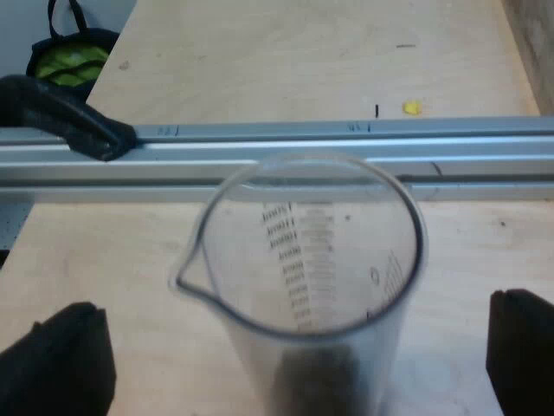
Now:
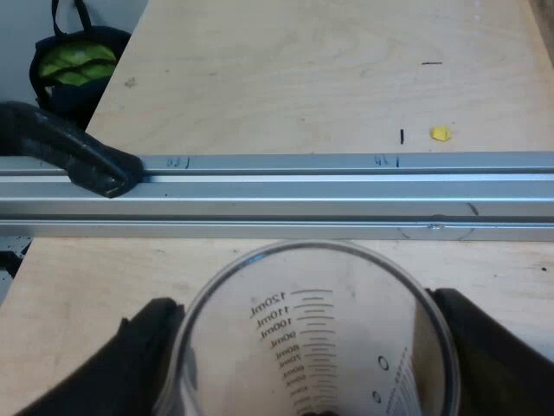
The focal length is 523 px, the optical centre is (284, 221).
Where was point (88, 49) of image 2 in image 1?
[84, 51]
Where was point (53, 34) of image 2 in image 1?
[49, 36]
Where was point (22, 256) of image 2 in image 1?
[23, 220]
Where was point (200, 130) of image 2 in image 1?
[189, 108]
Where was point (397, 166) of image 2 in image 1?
[369, 132]
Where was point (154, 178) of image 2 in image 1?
[146, 146]
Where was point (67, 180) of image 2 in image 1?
[66, 148]
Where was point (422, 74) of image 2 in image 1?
[397, 55]
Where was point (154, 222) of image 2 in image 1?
[146, 186]
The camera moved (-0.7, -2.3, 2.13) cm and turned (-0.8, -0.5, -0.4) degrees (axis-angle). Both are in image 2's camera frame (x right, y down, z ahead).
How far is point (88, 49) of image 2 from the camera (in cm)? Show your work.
Match in image 1: (84, 51)
Lens distortion: small
Corrected for the turn = (84, 51) rotated by (0.8, 0.5, 0.4) degrees = (90, 42)
Shift in y = 42 - 49 = -7 px, too small to triangulate
Depth ≈ 112.1 cm
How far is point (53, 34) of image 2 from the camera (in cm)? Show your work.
Match in image 1: (49, 36)
Lens distortion: small
Corrected for the turn = (49, 36) rotated by (0.8, 0.5, 0.4) degrees = (55, 27)
Shift in y = 27 - 34 = -7 px, too small to triangulate
Depth ≈ 115.5 cm
